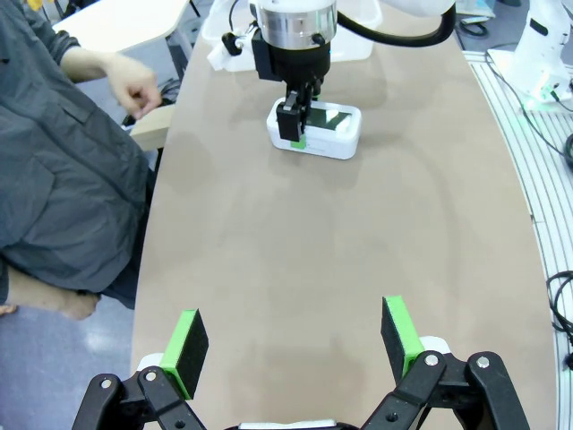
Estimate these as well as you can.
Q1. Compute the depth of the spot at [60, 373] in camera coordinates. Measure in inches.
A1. 50.6 in

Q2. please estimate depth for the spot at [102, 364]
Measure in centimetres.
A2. 128.8 cm

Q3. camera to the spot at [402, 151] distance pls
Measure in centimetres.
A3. 47.6 cm

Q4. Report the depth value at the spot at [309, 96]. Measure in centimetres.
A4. 39.5 cm

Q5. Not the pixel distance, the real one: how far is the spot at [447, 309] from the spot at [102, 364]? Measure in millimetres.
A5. 1549 mm

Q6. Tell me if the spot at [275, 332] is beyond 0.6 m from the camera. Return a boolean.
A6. False

